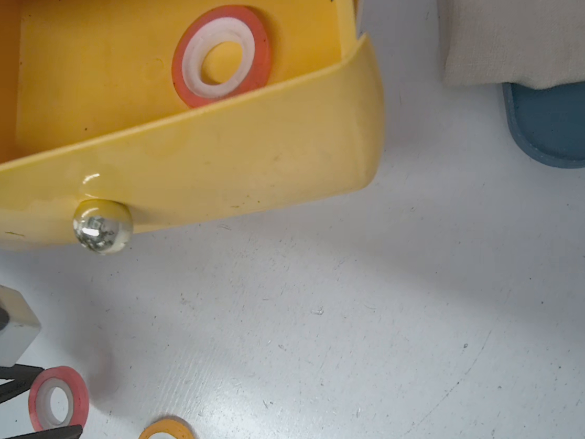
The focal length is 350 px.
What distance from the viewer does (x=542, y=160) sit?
9.51 inches

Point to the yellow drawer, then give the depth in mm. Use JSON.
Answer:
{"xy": [219, 177], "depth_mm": 127}

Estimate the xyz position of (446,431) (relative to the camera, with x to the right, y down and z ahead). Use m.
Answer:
(0.095, 0.124, 0.218)

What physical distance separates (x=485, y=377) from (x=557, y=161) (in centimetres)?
12.9

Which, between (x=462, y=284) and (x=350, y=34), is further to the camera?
(x=462, y=284)

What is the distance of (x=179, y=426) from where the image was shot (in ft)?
0.805

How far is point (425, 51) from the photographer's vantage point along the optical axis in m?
0.273

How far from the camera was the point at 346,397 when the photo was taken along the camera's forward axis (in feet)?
0.761

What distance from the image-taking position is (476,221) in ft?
0.798

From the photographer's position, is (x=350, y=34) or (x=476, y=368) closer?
(x=350, y=34)

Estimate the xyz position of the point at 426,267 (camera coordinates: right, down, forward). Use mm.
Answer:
(87, 31, 242)

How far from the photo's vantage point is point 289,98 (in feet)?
0.305

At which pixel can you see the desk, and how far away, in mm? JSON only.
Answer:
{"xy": [383, 345], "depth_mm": 236}

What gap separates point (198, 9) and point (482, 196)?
7.92 inches

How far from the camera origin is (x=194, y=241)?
275 mm

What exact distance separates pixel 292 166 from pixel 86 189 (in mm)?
77

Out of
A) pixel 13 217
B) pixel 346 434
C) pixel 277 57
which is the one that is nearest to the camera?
pixel 13 217

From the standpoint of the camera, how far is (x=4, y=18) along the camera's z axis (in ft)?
0.704

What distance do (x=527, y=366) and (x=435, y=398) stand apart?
55 millimetres
